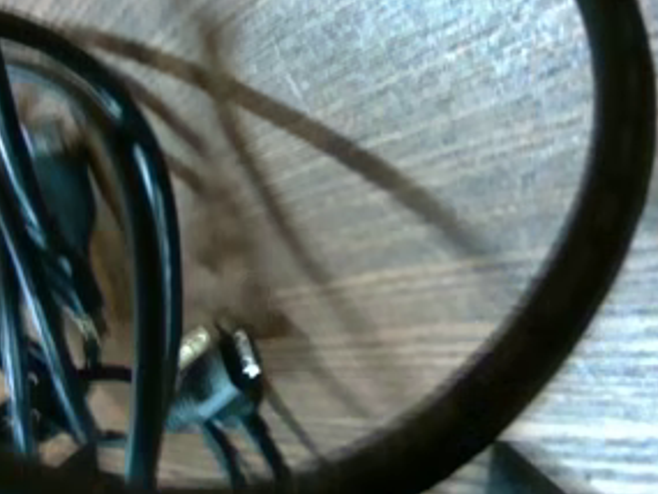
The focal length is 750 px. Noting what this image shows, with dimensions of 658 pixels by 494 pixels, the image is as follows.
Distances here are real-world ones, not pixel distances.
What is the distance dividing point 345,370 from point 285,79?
7.1 cm

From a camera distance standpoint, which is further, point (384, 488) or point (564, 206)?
point (564, 206)

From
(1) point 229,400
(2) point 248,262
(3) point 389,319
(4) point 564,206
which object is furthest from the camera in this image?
(1) point 229,400

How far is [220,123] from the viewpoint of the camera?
0.161 meters

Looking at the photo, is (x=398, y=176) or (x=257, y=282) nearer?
(x=398, y=176)

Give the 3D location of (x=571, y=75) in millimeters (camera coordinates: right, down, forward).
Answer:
(32, -23, 98)

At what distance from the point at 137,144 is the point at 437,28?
8.9cm

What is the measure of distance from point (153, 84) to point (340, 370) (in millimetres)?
80

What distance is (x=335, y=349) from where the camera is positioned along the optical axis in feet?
0.569

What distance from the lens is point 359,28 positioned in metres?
0.120

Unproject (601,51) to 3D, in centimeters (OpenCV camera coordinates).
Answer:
(3.0, -2.1, 8.2)

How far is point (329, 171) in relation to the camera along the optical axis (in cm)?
14.3

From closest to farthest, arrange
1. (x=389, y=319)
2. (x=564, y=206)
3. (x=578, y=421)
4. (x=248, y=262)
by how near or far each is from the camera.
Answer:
(x=564, y=206)
(x=578, y=421)
(x=389, y=319)
(x=248, y=262)

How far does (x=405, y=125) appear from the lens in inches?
4.85

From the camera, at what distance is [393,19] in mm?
114

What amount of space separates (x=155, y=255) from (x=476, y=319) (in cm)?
7.9

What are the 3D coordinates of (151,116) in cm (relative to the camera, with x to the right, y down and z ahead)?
(-4.4, -3.2, 18.1)

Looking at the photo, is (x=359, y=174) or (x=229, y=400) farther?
(x=229, y=400)

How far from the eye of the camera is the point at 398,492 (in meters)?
0.071

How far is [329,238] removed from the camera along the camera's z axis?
0.505ft

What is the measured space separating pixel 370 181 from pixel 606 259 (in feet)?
0.213

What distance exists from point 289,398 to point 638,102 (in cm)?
14.1

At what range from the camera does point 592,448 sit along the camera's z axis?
130mm
